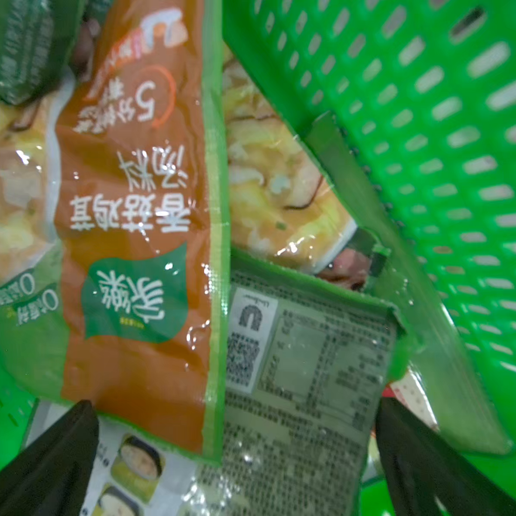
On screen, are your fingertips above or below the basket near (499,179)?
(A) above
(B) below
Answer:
B
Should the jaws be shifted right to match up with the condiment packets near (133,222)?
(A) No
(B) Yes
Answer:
A
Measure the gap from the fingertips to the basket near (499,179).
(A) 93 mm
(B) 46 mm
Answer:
A
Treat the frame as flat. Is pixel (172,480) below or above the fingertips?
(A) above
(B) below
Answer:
B
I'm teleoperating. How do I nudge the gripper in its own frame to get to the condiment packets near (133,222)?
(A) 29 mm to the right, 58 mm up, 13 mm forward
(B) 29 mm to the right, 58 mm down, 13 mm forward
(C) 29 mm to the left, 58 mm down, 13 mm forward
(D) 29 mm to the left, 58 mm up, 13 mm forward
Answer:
D
